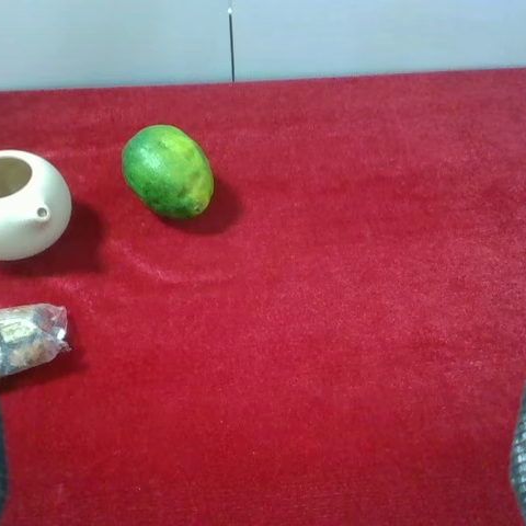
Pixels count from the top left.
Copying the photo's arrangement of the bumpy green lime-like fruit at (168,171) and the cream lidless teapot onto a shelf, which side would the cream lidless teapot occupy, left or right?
left
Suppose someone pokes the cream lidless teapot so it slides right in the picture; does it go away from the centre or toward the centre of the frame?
toward the centre
